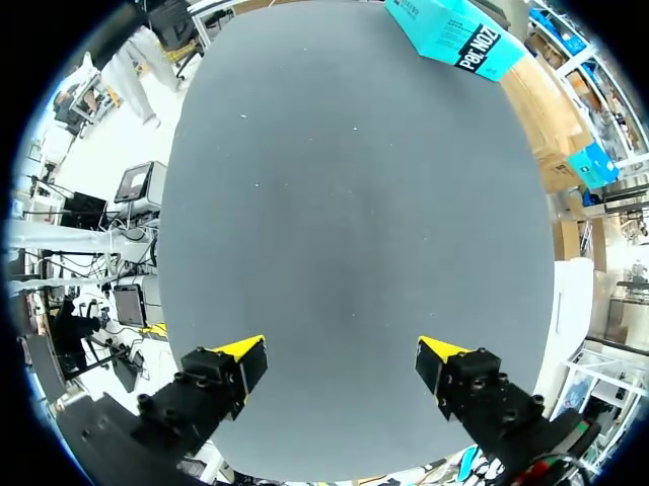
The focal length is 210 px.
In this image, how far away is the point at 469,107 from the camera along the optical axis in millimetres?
258

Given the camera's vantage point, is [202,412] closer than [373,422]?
Yes

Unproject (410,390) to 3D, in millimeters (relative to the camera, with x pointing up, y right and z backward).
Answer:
(-185, 101, -244)

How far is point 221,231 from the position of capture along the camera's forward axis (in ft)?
0.76

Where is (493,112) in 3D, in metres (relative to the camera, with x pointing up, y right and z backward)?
(0.291, 0.311, -0.264)

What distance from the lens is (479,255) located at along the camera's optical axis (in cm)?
25.2

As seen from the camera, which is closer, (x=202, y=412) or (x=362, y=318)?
(x=202, y=412)

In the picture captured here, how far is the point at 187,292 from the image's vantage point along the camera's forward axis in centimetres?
22.7

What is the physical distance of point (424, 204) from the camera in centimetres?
24.7

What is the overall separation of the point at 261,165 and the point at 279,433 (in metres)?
0.38

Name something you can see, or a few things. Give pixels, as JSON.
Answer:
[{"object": "shoebox", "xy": [452, 36]}]

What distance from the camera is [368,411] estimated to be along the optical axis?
0.786ft

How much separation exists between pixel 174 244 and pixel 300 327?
0.667ft

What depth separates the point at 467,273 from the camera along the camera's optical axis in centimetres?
25.0

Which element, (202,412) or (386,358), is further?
(386,358)

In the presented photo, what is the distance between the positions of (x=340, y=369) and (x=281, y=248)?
16.2 cm

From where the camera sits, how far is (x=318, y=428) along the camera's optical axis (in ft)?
0.77

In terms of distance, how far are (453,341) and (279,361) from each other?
234 mm
